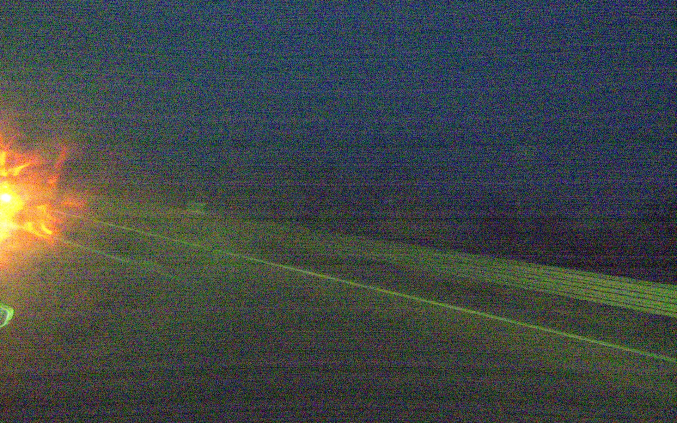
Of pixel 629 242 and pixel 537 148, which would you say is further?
pixel 629 242

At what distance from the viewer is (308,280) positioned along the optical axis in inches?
346

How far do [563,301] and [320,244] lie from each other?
8.18 m

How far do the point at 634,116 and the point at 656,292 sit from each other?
9881 mm

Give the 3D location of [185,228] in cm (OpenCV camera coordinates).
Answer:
(-796, 38, 1788)

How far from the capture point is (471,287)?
10.5 metres

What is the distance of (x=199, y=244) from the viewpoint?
41.9ft

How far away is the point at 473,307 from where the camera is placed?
10551 millimetres

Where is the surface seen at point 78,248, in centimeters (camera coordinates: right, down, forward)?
(-655, 67, 871)

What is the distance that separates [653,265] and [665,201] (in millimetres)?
14325

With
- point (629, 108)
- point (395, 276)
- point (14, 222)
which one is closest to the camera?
point (629, 108)

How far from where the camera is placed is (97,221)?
1664 centimetres

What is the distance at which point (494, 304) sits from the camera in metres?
10.2

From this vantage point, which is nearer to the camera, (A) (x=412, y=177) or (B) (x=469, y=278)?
(A) (x=412, y=177)

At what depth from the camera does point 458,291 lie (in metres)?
10.6

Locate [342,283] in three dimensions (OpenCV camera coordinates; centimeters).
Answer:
(6, 158, 914)

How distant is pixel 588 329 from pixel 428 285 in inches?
167

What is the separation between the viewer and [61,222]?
302 inches

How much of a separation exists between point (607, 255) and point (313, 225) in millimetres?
60683

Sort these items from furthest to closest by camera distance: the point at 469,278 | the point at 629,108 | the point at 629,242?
1. the point at 629,242
2. the point at 469,278
3. the point at 629,108

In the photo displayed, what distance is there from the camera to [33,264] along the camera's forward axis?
253 inches

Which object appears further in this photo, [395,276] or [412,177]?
[395,276]

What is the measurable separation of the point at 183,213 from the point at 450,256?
1425 centimetres
